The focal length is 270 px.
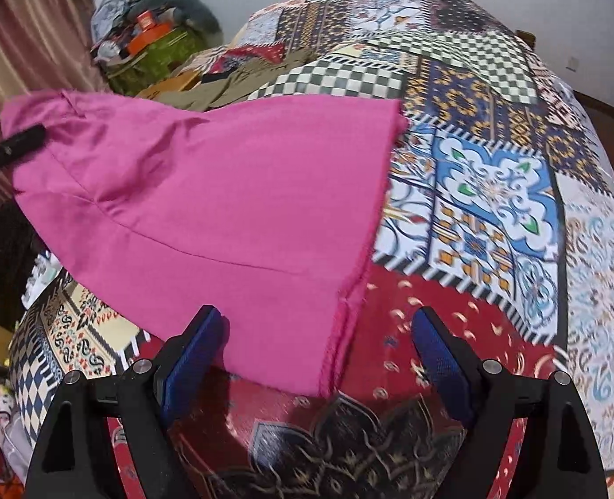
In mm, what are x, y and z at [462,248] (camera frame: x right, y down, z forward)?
(92, 0, 144)

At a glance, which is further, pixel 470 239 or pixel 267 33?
pixel 267 33

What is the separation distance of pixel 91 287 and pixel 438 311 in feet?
0.651

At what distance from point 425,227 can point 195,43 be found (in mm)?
1838

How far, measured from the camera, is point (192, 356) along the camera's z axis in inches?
3.12

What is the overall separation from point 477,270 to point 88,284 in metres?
0.238

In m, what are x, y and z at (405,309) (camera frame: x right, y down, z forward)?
(0.045, 0.028, 0.117)

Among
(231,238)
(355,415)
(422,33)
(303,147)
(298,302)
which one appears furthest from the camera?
(422,33)

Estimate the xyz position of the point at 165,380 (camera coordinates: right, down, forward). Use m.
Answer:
(-0.041, 0.038, 0.065)

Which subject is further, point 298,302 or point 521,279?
point 521,279

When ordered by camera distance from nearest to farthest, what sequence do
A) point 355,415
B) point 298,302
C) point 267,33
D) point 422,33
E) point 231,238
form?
1. point 355,415
2. point 298,302
3. point 231,238
4. point 422,33
5. point 267,33

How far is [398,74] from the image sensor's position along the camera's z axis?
256 millimetres

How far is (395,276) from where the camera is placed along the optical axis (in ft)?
0.420

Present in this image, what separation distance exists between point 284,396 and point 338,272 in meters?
0.057

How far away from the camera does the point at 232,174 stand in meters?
0.156

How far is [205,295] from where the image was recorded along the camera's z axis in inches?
4.58

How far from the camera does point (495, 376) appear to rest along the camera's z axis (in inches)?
2.37

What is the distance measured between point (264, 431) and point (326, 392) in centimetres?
2.8

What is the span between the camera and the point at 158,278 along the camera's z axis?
0.406 feet

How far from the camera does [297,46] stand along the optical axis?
512mm

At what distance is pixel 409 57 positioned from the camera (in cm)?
26.9

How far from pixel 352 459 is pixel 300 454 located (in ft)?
0.063

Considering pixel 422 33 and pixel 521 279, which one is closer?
pixel 521 279
